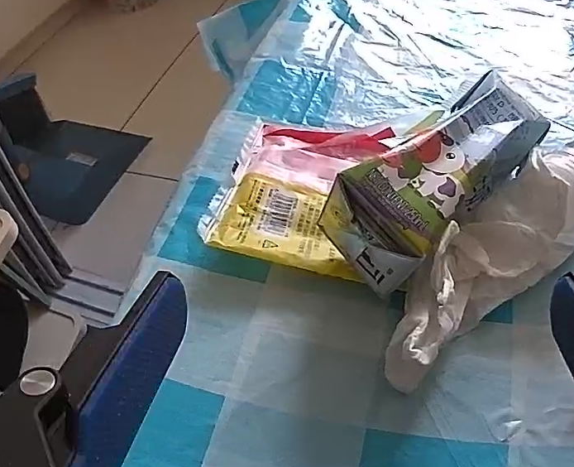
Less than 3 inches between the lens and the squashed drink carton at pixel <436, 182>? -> nope
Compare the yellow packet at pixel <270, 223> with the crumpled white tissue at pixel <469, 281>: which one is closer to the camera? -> the crumpled white tissue
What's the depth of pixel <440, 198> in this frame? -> ~182 millimeters
